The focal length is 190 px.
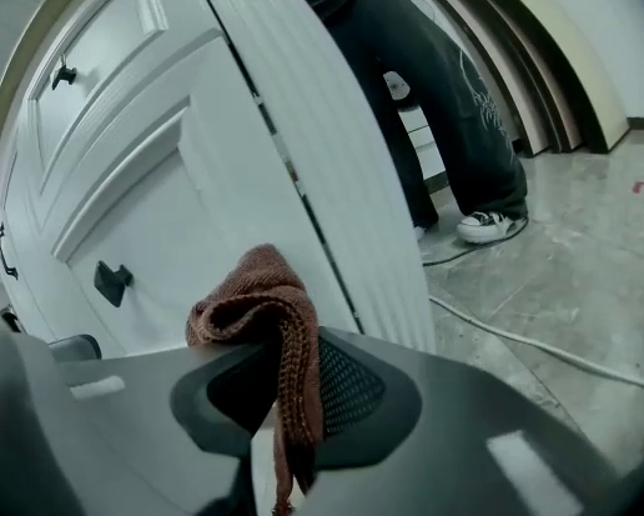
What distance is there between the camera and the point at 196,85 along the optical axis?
0.063 m

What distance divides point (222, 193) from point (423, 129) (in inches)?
54.66

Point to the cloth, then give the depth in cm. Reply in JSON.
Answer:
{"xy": [263, 297], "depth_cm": 8.8}

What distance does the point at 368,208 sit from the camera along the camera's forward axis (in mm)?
95

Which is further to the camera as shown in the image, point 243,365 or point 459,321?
point 459,321

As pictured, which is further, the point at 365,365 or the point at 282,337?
the point at 282,337

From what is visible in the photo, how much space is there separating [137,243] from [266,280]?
0.325 feet

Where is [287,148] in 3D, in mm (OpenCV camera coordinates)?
(-16, -54, 82)

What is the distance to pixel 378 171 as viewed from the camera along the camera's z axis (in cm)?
8.9

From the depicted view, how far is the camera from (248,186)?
0.088 m

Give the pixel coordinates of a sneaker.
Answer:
(488, 223)

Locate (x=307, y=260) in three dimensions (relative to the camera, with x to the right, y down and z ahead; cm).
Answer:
(-0.8, 0.1, 10.3)

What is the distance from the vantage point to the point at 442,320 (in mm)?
344

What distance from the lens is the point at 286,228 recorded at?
9.7 centimetres

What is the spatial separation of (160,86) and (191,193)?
0.071m

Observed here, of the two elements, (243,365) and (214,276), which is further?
(214,276)

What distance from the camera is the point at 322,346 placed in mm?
98

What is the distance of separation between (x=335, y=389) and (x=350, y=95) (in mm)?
144

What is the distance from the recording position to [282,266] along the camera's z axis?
4.22 inches
